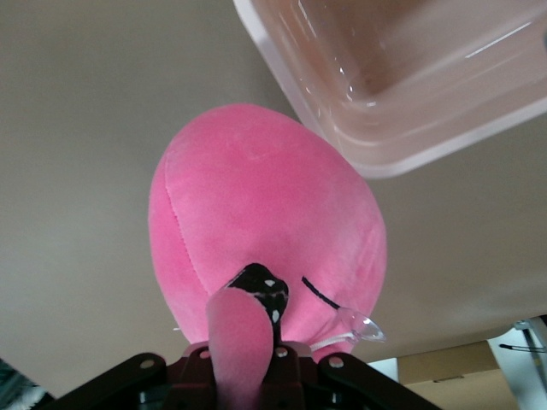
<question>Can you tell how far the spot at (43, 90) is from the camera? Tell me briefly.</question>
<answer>Roughly 0.463 m from the viewpoint.</answer>
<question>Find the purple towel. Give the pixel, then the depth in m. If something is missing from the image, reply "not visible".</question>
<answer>not visible</answer>
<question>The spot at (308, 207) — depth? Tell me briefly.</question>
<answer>Looks like 0.208 m.</answer>
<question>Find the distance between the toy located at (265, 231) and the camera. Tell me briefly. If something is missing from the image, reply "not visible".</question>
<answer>0.196 m from the camera.</answer>
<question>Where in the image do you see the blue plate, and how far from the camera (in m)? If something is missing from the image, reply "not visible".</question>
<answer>not visible</answer>
